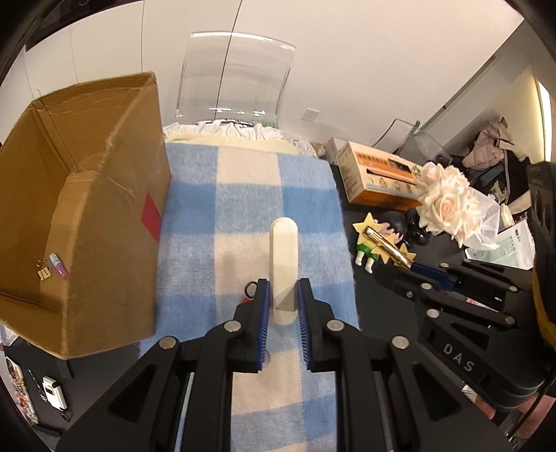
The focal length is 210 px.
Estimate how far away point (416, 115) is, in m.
1.173
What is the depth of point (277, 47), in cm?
62.6
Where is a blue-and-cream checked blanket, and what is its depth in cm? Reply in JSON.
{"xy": [305, 195], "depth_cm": 43.7}
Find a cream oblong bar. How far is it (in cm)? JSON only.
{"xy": [284, 263], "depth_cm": 12.1}
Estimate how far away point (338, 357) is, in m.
0.064
